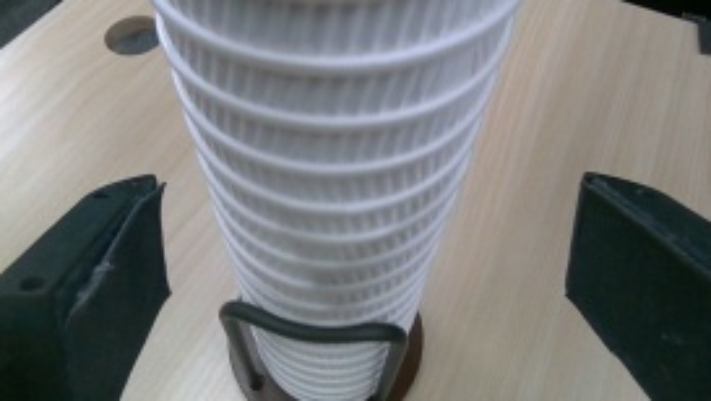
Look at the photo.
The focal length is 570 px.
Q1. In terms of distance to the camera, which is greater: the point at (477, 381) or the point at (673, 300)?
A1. The point at (477, 381)

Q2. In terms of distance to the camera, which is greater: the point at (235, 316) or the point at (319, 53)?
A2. The point at (235, 316)

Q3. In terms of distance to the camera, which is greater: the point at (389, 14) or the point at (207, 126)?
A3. The point at (207, 126)

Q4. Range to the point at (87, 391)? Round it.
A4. 0.07 meters

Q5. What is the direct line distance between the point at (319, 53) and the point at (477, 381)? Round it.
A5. 0.27 meters

